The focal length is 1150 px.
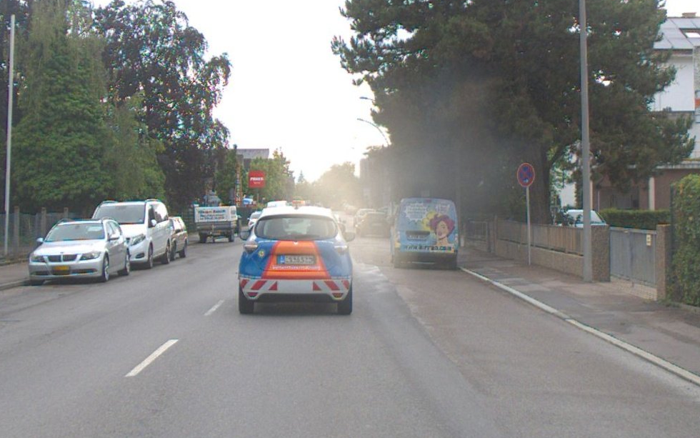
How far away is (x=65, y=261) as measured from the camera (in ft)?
84.9

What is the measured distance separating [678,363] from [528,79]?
3023cm

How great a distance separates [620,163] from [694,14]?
3822cm

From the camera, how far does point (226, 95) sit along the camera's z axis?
2646 inches

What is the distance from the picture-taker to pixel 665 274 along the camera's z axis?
19.2m

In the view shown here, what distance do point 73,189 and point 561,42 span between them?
18.3m

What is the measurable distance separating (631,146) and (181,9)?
124 feet

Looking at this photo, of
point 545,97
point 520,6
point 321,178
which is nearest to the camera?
point 321,178

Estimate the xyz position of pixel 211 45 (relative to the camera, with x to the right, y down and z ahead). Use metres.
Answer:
(-8.10, -9.65, 66.95)

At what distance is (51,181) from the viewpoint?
4134 cm

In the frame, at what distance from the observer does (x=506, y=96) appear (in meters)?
34.5

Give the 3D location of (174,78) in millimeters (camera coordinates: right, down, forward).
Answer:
(-10031, -7651, 65765)

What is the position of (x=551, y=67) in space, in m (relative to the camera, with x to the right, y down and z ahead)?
(6.74, -4.84, 38.69)

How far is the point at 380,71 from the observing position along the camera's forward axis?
37.3 meters

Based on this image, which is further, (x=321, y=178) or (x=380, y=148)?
(x=380, y=148)

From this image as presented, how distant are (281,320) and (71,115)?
28043 millimetres

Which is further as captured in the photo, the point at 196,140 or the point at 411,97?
the point at 196,140

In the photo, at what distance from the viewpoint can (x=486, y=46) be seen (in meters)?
33.5

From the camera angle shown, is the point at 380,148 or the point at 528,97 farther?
the point at 380,148

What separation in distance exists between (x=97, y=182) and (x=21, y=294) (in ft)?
65.1

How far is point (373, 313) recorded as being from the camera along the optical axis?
16.9 m

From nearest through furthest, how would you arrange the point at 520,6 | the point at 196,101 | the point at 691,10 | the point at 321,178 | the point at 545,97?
the point at 321,178 < the point at 520,6 < the point at 545,97 < the point at 196,101 < the point at 691,10

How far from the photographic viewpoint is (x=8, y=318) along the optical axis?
56.3 ft
